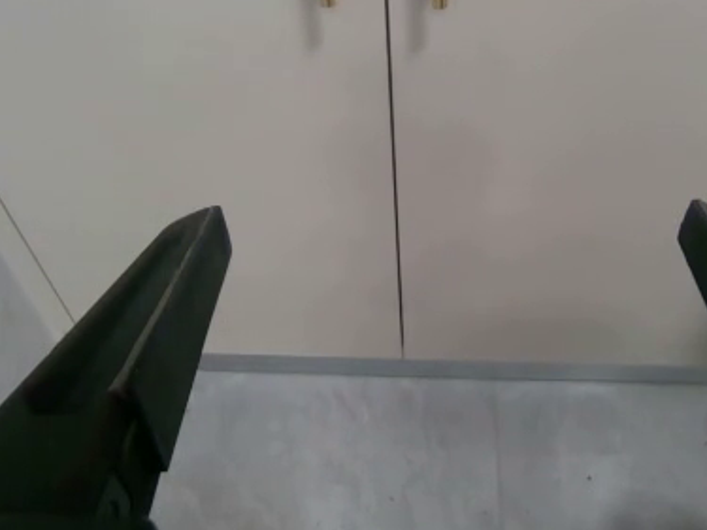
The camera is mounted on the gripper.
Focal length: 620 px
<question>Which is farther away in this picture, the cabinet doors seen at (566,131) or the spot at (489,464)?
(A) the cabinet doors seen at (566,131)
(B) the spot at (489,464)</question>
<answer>(B) the spot at (489,464)</answer>
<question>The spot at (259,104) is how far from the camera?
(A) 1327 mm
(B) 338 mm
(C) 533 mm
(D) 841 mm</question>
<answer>(C) 533 mm</answer>
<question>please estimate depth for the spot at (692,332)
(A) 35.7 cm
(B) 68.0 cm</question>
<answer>(B) 68.0 cm</answer>
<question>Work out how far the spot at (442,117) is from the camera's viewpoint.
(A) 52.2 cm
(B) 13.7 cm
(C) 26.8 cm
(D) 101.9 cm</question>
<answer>(A) 52.2 cm</answer>
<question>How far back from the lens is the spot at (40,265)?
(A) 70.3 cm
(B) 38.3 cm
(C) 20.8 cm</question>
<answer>(A) 70.3 cm</answer>
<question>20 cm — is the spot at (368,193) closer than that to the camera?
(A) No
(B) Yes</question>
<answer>(A) No</answer>
